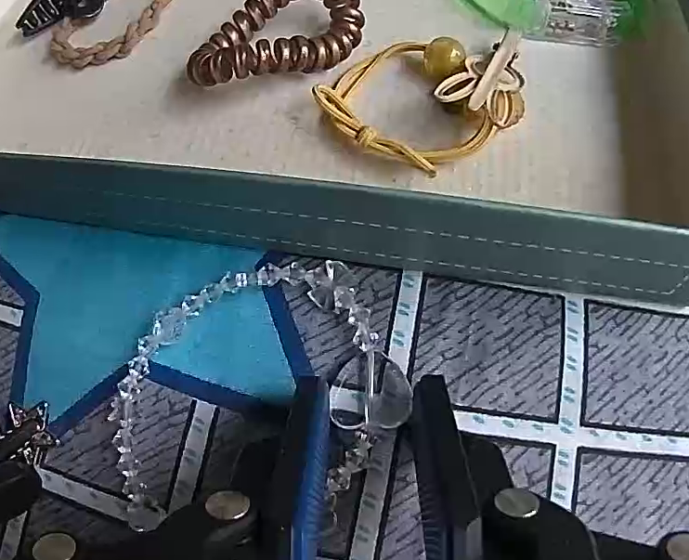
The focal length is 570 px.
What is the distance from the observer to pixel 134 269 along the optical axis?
0.15 metres

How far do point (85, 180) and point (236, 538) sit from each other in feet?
0.31

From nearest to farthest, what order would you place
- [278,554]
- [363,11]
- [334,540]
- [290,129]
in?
[278,554]
[334,540]
[290,129]
[363,11]

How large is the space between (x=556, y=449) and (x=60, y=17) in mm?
232

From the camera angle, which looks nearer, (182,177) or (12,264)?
(182,177)

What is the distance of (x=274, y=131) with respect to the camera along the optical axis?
0.17 meters

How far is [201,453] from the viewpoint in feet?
0.41

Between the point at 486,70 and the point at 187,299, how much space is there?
10.7cm

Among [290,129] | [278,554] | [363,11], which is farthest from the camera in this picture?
[363,11]

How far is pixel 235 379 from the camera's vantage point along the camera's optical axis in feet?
0.44

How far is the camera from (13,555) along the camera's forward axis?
114 mm

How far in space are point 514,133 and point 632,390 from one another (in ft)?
0.27

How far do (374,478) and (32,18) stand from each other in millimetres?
212

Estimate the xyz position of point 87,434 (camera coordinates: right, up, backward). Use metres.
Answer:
(-0.064, -0.039, -0.129)

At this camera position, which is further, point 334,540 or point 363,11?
point 363,11

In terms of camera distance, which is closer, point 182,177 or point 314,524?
point 314,524

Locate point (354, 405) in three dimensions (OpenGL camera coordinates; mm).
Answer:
(2, -29, -130)

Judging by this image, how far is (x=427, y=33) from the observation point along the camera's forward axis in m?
0.18

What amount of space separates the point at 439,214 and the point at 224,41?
102 millimetres

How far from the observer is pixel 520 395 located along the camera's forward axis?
0.422 ft

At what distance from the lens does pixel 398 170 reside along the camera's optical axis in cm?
15.7

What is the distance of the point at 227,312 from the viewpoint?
0.467 feet

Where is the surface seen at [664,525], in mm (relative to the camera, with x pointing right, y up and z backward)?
(75, -59, -111)
